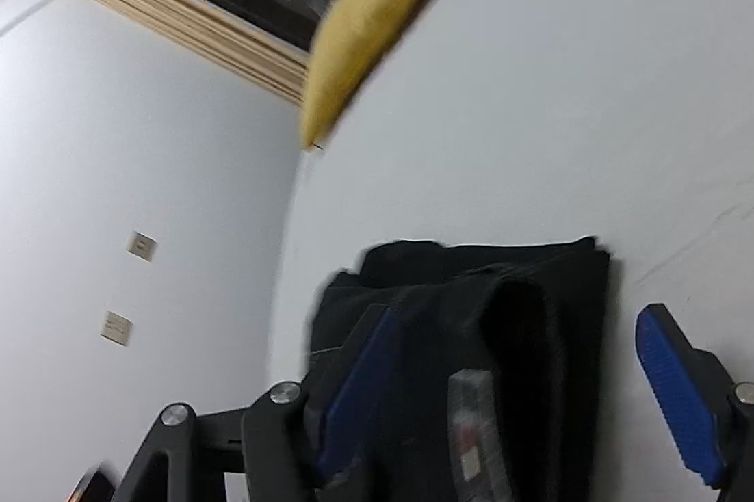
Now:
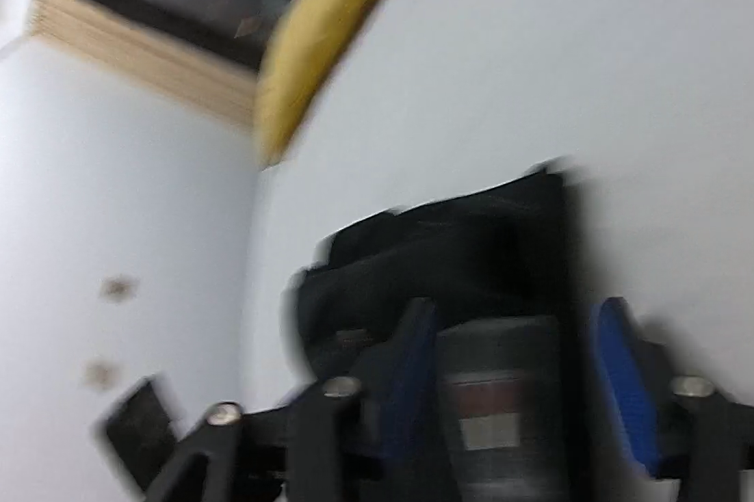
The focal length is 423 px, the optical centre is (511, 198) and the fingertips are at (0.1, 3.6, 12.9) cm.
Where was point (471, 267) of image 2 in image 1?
[505, 314]
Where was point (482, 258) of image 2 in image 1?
[515, 309]
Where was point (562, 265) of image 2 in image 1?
[596, 338]
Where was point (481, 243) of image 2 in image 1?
[516, 299]
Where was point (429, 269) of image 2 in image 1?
[459, 310]
